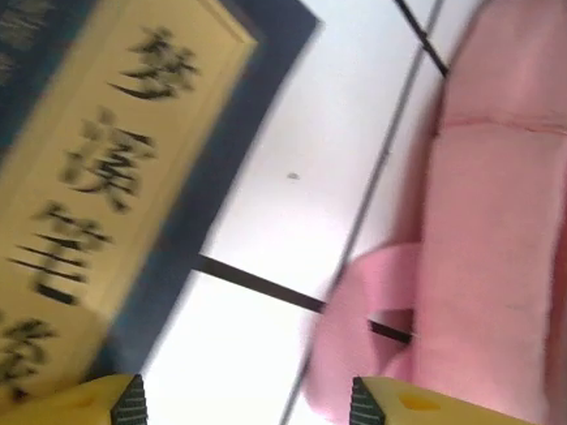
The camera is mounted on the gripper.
is the surface at (342, 188) closer than 30 cm to the camera
Write 1 for yes and 0 for no. Answer: 1
From the camera's point of view, is the surface at (559, 340) more than 7 cm away? Write 1 for yes and 0 for no. Answer: 1
Depth check: which is nearer the camera, the surface at (130, 17) or the surface at (498, 125)? Answer: surface at (130, 17)
If I drew a straight line from the surface at (162, 321) to the surface at (342, 188), how long would it be? Give it in cm. Answer: 8.1
What is the distance between the camera and the surface at (492, 378)? Give it in cm. Answer: 16.6
At what distance from the camera does the surface at (162, 321) appear? Give it in cm. Answer: 10.2
